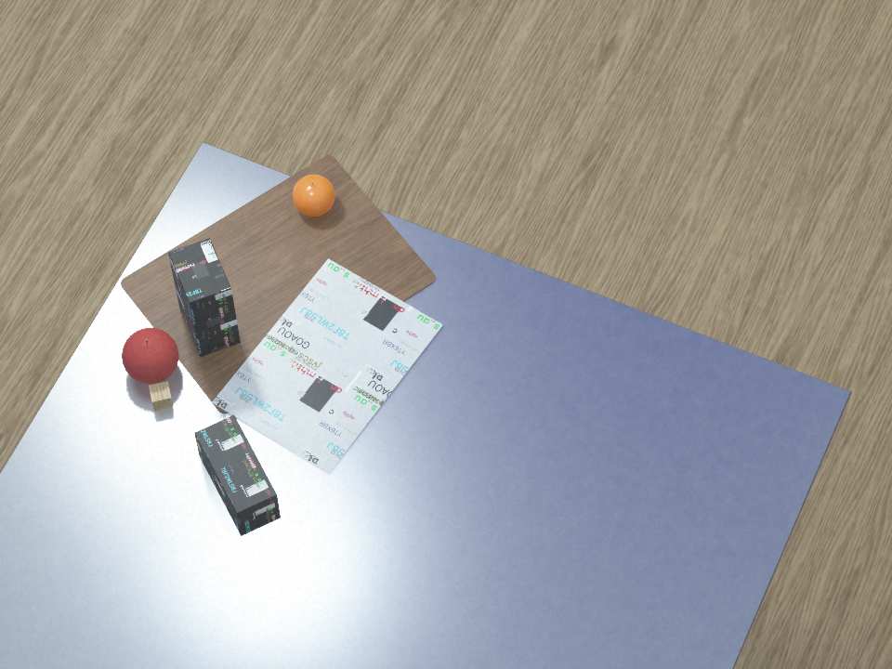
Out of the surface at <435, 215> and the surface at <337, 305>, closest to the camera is the surface at <337, 305>.
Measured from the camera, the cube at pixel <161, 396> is 353 cm away.
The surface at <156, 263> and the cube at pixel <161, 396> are 25 cm apart.
